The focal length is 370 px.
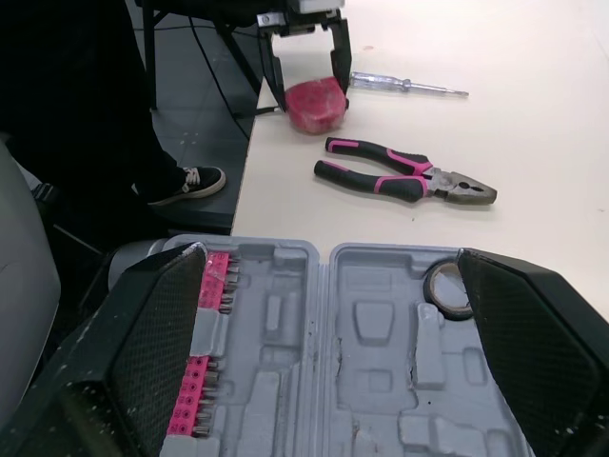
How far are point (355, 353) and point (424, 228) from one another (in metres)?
0.119

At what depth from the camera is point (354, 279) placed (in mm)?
272

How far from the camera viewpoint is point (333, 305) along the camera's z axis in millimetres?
260

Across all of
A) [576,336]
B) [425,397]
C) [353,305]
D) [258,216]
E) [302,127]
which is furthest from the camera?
[302,127]

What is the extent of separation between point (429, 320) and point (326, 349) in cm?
7.2

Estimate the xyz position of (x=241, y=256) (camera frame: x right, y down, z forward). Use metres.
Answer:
(-0.050, 0.021, 0.284)

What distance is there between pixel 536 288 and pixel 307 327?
188 millimetres

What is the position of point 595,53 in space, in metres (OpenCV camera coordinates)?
(0.320, -0.194, 0.408)

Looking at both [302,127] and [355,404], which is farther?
[302,127]

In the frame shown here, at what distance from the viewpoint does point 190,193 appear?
109.8 cm

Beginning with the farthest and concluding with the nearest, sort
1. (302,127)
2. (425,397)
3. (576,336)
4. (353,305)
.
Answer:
(302,127) → (353,305) → (425,397) → (576,336)

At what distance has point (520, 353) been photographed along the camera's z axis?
73 millimetres

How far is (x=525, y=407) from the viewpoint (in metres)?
0.073

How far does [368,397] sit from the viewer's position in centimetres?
23.0

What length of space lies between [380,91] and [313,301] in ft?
0.804

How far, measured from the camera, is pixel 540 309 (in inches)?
2.59

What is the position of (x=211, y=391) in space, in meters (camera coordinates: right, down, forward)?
(-0.060, 0.102, 0.231)

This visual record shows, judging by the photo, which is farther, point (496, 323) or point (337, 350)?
point (337, 350)

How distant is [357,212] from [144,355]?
0.259 meters

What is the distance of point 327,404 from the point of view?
0.724 feet

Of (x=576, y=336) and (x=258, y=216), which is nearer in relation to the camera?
(x=576, y=336)

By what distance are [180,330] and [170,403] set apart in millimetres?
15

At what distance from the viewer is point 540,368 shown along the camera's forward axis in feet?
0.221
